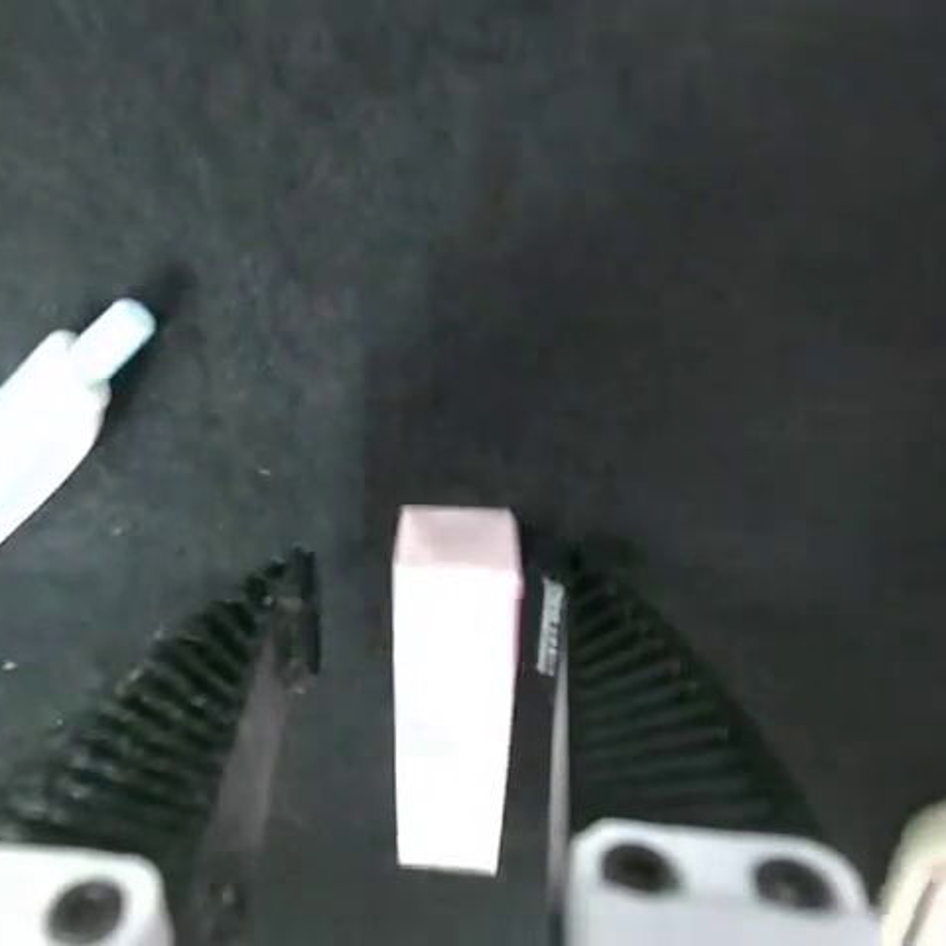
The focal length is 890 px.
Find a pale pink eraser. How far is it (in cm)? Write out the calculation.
Location: (458, 680)
Opposite edges: (395, 690), (513, 690)
Span in the image = 513 − 395 = 118 px
Real span ≈ 1.6 cm
Distance from the camera = focal length × real span / span in the image = 890 × 1.6 / 118 = 12.1 cm
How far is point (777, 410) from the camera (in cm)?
11.2
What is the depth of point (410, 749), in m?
0.13
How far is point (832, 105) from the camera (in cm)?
9.3
